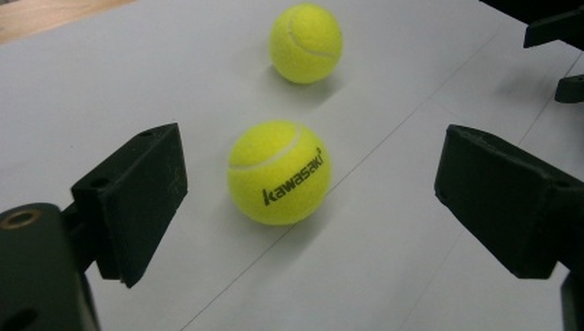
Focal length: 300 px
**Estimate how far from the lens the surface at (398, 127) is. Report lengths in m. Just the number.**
0.28

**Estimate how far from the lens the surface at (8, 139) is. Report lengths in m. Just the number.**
0.22

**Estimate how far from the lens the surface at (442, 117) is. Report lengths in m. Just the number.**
0.29

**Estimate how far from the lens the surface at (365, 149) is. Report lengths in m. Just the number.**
0.26

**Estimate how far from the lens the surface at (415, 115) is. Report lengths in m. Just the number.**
0.29

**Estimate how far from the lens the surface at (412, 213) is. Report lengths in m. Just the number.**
0.23

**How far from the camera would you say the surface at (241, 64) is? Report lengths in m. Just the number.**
0.29

